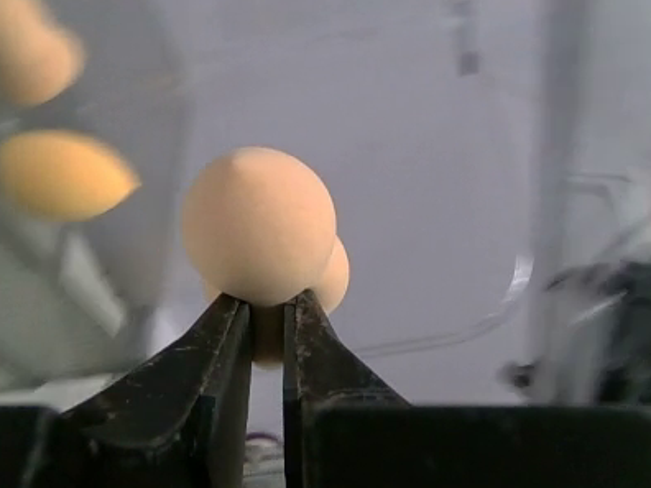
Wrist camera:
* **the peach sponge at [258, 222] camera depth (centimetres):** 12
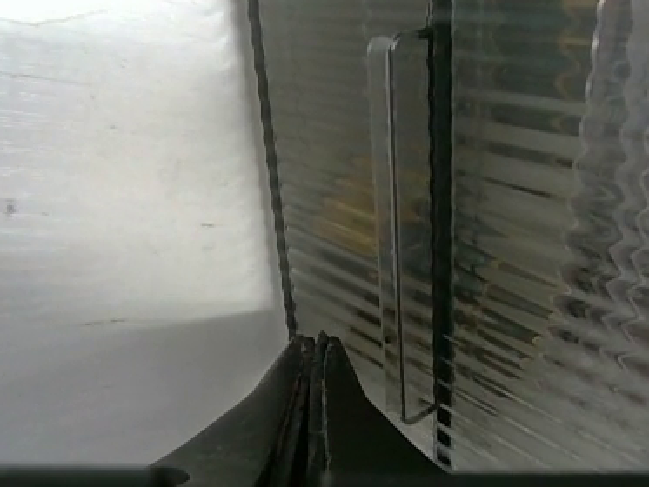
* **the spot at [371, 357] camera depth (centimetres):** 14
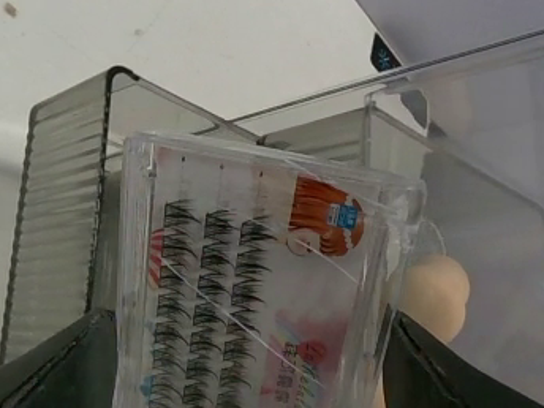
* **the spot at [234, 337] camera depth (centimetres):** 14
